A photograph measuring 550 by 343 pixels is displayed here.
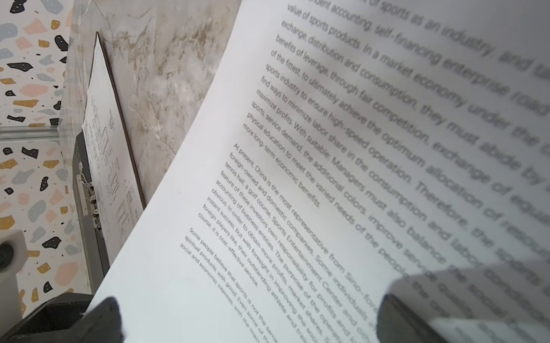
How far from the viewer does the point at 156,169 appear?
239mm

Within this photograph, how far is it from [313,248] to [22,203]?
94.8cm

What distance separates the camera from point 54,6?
45.1 centimetres

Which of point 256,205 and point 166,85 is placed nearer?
point 256,205

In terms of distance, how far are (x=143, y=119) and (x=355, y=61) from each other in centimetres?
22.1

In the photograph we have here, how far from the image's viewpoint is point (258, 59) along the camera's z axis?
0.130 m

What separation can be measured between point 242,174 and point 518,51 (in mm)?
116

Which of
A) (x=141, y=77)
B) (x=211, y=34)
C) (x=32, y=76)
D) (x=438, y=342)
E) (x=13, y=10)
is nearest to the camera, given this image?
(x=438, y=342)

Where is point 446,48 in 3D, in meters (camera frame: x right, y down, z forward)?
(0.049, -0.034, 0.079)

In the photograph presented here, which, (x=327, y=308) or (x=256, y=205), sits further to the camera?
(x=256, y=205)

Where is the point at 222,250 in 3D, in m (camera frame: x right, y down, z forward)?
(-0.035, 0.047, 0.170)

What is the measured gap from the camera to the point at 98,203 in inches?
16.73

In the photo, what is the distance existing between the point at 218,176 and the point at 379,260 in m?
0.101

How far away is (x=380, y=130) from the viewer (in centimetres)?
9.5

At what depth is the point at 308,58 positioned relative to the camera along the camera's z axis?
0.364 ft

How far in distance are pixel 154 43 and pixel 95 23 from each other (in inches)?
8.28

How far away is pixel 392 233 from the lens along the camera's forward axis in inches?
3.83

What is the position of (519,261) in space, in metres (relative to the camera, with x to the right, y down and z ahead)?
(0.063, 0.022, 0.076)

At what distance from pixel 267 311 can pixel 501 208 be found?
0.380 feet

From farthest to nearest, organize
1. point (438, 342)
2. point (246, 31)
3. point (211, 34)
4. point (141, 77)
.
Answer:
point (141, 77), point (211, 34), point (246, 31), point (438, 342)

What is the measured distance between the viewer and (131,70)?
0.257 m

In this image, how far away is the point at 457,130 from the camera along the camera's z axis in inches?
3.18
